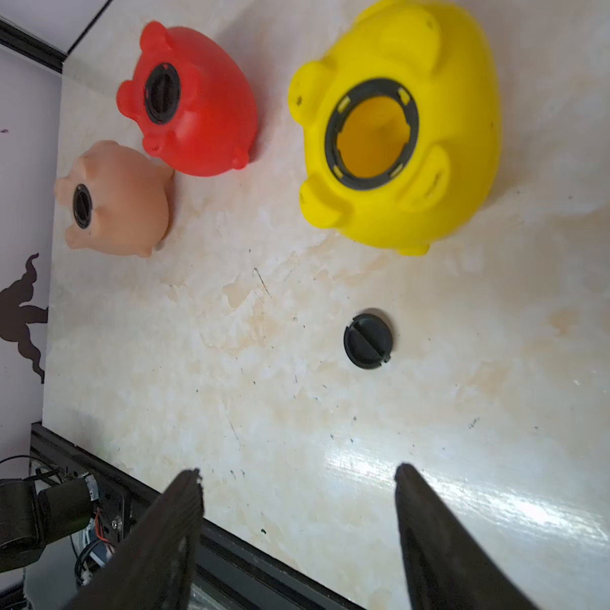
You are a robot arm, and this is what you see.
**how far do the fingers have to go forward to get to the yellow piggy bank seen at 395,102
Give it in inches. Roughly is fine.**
5 in

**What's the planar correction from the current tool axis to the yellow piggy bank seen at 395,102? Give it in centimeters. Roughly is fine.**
right 4 cm, then up 9 cm

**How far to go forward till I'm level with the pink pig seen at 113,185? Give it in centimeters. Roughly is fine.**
30 cm

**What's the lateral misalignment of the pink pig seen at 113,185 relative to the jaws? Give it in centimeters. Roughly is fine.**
left 19 cm

